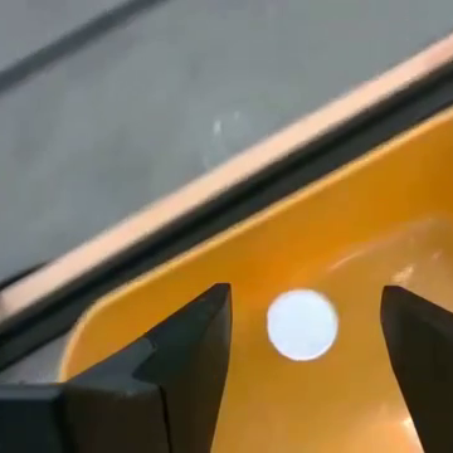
1. How far should I advance the hand so its fingertips are level with the yellow bin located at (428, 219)? Reply in plain English.
The gripper's remaining advance to be level with the yellow bin is 0.111 meters.
2. side-to-side offset of the yellow bin from fingertips
Reply in plain English.
The horizontal offset in the image from the tool tip to the yellow bin is 0.074 meters right.
